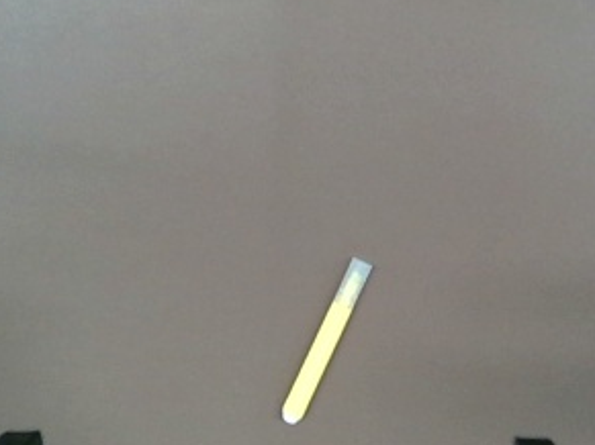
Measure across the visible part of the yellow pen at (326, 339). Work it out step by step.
Physical span: about 13.3 cm
Opposite edges: (287, 423), (363, 262)
Span in pixels = sqrt((363 - 287)^2 + (423 - 262)^2) = 178 px
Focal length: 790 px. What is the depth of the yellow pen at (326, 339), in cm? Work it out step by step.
Depth = focal length * physical span / span in pixels = 790 * 13.3 / 178 = 59.0 cm
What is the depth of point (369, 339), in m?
0.584
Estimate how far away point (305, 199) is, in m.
0.574
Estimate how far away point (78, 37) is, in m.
0.562
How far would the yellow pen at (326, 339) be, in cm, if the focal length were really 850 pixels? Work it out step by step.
Depth = focal length * physical span / span in pixels = 850 * 13.3 / 178 = 63.5 cm
